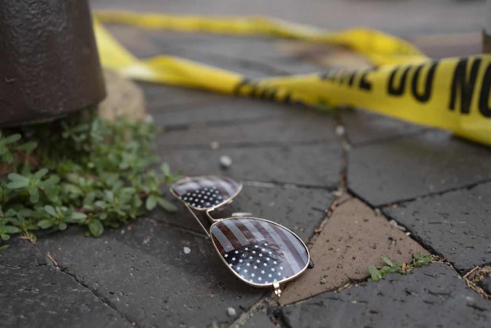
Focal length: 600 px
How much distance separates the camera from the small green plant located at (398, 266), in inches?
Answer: 16.2 in
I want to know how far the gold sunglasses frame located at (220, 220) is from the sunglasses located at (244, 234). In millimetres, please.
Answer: 26 mm
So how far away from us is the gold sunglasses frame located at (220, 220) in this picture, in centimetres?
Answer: 43.4 cm
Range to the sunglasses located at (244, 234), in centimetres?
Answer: 41.7 cm
